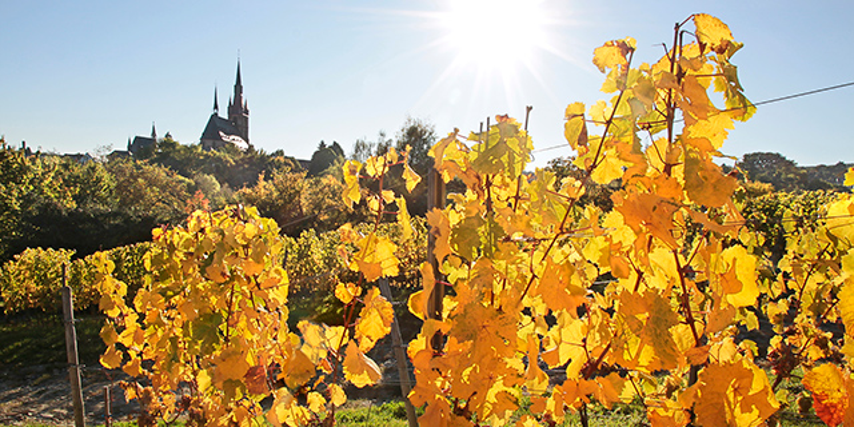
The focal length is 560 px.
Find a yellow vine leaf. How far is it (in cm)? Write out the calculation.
Pixel: (647, 215)
Edges: (614, 195), (678, 244)
Apparent size = √((678 - 614)² + (244 - 195)²) = 81 px
True size ≈ 25.0 cm
Depth = focal length × true size / apparent size = 560 × 25.0 / 81 = 172.8 cm
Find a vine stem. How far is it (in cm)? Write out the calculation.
Pixel: (583, 178)
Edges: (519, 303), (634, 52)
Apparent size = √((634 - 519)² + (303 - 52)²) = 276 px
True size ≈ 97.7 cm
Depth = focal length × true size / apparent size = 560 × 97.7 / 276 = 198.2 cm
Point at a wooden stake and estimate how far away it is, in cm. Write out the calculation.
Pixel: (431, 255)
Edges: (434, 167), (435, 351)
Apparent size = √((435 - 434)² + (351 - 167)²) = 184 px
True size ≈ 98.2 cm
Depth = focal length × true size / apparent size = 560 × 98.2 / 184 = 298.9 cm
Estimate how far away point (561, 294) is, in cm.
190.3
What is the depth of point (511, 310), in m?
1.967
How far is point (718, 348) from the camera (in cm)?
219.5
